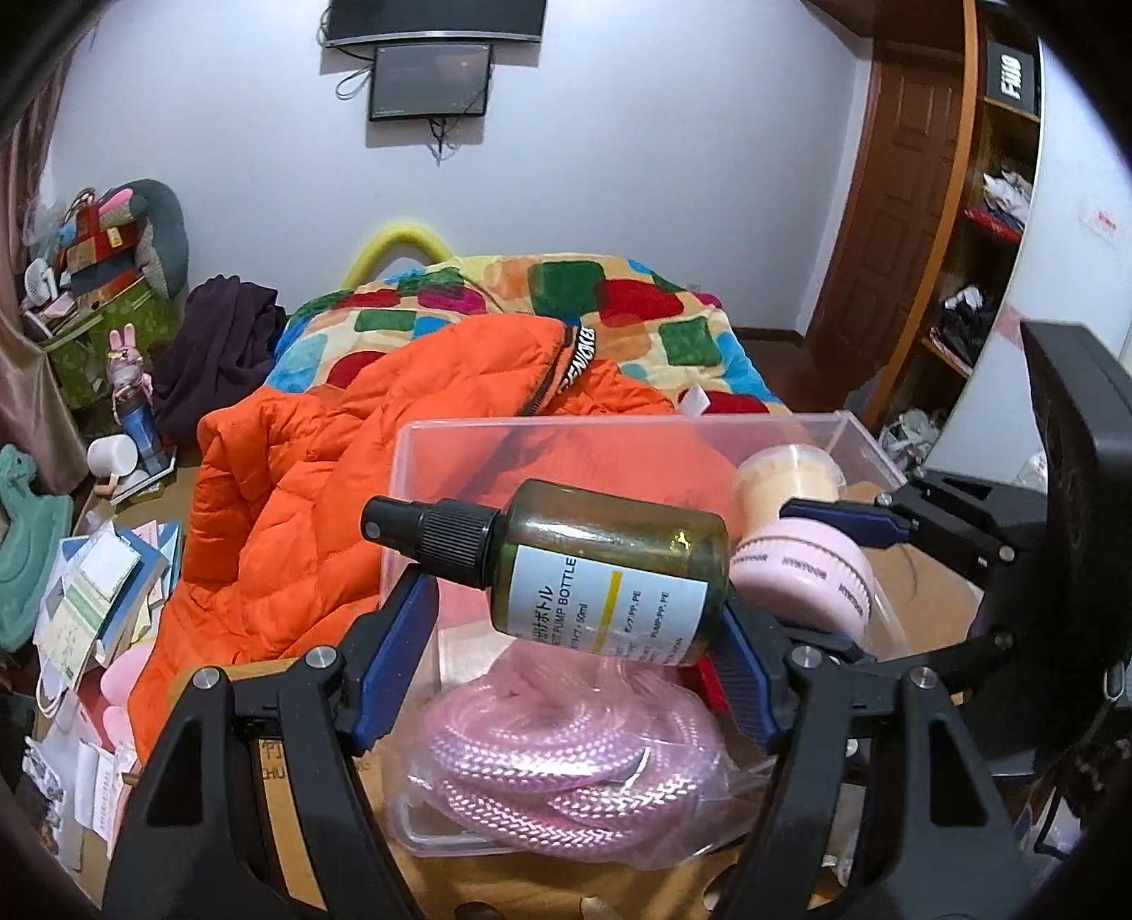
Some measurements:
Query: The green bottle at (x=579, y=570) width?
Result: The green bottle at (x=579, y=570) measures 3.6 centimetres across.
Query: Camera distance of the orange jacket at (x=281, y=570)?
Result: Seen from the camera, the orange jacket at (x=281, y=570) lies at a depth of 21.0 centimetres.
